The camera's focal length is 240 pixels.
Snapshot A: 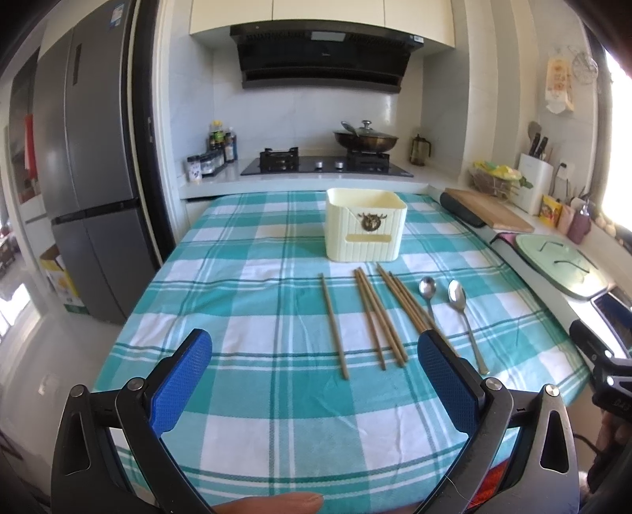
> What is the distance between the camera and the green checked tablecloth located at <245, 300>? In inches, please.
15.9 inches from the camera.
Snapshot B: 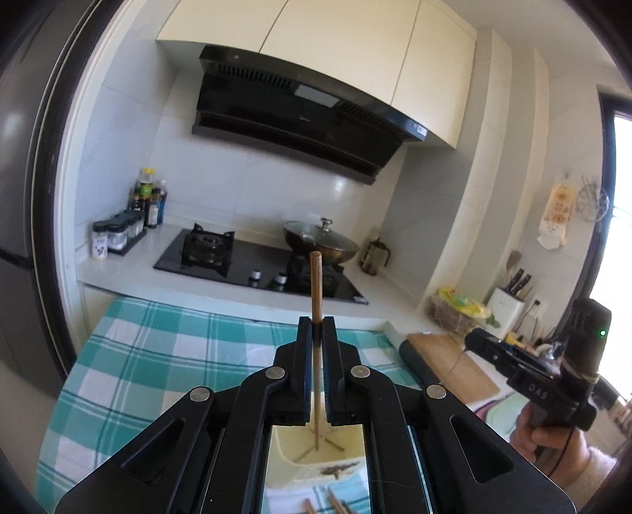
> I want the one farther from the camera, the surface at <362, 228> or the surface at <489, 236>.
The surface at <362, 228> is further away.
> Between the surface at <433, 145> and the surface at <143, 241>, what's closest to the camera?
The surface at <143, 241> is closest.
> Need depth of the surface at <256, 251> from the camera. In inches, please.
I'd estimate 39.9 inches.
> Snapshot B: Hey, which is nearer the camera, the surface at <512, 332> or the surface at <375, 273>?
The surface at <512, 332> is closer to the camera.
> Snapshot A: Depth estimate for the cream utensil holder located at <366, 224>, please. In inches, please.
Depth: 18.0 inches.
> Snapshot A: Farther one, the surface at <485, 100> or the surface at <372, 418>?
The farther one is the surface at <485, 100>.
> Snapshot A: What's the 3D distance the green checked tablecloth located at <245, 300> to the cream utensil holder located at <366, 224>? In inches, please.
Best guess: 10.3 inches.
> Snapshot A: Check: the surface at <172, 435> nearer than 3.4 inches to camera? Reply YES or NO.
NO
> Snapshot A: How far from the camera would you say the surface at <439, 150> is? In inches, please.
42.6 inches, roughly.
